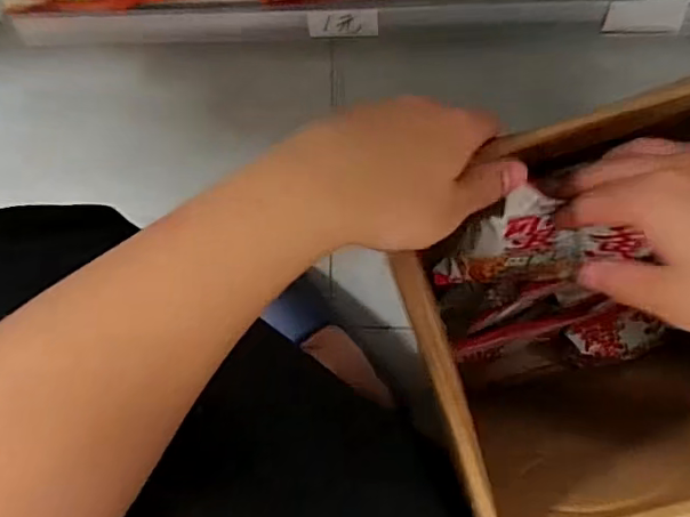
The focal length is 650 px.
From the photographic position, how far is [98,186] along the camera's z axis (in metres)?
0.710

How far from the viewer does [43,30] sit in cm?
63.3

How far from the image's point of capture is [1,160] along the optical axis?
700 millimetres

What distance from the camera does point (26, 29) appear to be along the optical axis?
0.634m

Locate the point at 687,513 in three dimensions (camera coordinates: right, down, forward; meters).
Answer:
(0.185, 0.136, 0.366)

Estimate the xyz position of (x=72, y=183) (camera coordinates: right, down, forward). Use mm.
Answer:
(-295, -84, 690)

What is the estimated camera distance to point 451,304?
0.648 metres

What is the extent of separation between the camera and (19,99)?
2.320 ft

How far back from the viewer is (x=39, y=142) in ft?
2.245

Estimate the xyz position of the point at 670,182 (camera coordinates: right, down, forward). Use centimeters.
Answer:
(15.5, -3.8, 31.0)

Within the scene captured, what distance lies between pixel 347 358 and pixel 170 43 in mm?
400

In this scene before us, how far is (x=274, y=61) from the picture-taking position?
0.776 metres

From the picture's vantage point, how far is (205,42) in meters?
0.733
